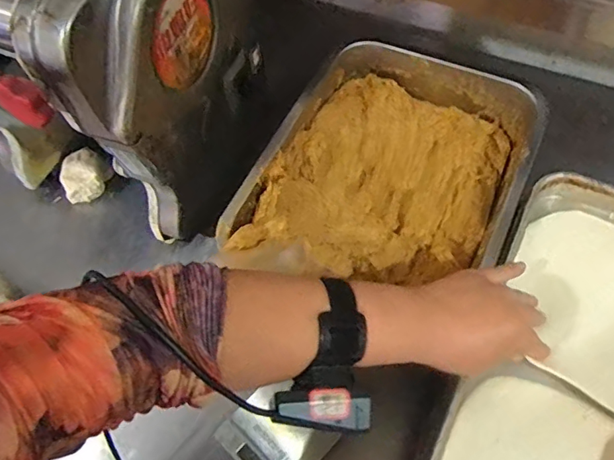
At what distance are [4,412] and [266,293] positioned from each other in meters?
0.165

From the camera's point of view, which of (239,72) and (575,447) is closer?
(575,447)

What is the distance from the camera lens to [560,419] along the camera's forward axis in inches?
16.44

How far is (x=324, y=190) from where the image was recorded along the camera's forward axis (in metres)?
0.577

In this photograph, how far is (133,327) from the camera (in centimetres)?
30.3

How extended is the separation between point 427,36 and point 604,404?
0.699 meters

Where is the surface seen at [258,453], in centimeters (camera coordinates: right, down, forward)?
(-5.1, 23.5, 53.3)

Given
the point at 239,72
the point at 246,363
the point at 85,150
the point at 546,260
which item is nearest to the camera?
the point at 246,363

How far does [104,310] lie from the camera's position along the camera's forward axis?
29.9 centimetres

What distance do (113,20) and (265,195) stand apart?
0.216 m

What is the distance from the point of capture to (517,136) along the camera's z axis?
61.4cm

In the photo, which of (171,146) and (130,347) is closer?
(130,347)

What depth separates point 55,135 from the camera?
68.7 centimetres

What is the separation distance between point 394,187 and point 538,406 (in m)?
0.291

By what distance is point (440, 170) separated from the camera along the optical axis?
60.1cm

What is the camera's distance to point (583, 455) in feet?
1.330

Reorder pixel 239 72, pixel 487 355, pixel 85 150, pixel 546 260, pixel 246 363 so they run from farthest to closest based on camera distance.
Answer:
pixel 85 150 → pixel 239 72 → pixel 546 260 → pixel 487 355 → pixel 246 363

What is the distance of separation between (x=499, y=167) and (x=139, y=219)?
1.541ft

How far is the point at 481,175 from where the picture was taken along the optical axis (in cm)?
58.4

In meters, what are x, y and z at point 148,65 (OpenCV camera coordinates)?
(-0.137, -0.142, 0.439)

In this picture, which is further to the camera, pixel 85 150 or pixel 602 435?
pixel 85 150

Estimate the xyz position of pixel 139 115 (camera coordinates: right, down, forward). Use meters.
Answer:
(-0.147, -0.101, 0.447)

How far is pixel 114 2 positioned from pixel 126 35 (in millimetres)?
26
